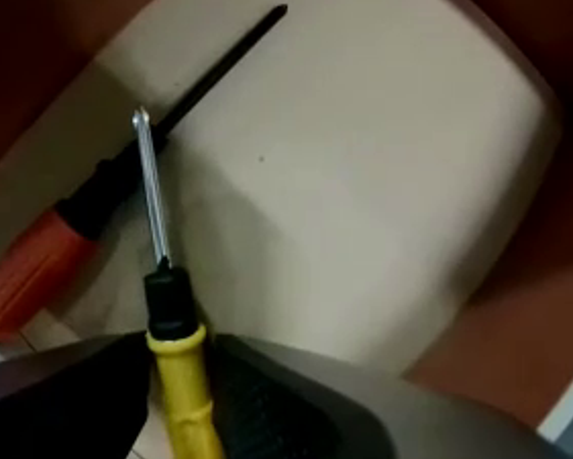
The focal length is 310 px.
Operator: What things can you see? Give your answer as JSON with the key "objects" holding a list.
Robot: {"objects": ["yellow-handled screwdriver", "red-handled screwdriver with a black shaft", "pale surface", "gripper jaws", "reddish-brown surface"]}
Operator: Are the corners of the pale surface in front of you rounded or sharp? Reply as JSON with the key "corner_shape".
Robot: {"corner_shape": "rounded"}
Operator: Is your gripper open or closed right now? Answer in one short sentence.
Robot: It is closed around a yellow handle.
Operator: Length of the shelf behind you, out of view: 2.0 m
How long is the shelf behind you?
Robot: 2.0 m
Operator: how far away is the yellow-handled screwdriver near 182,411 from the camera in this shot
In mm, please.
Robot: It's about 104 mm away.
